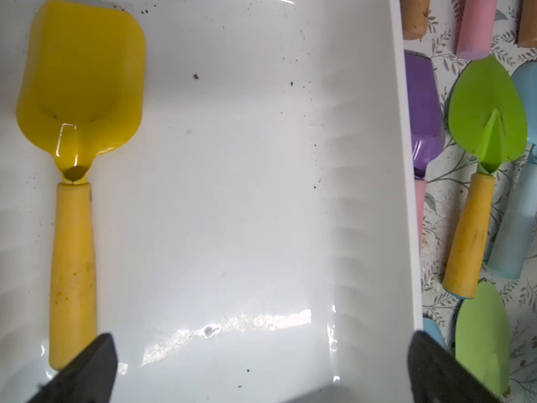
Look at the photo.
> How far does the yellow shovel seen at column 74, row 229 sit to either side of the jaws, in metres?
left by 0.100
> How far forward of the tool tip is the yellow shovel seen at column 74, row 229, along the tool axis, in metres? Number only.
0.078
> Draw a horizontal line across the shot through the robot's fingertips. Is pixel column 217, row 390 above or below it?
below
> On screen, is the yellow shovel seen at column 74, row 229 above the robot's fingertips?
yes
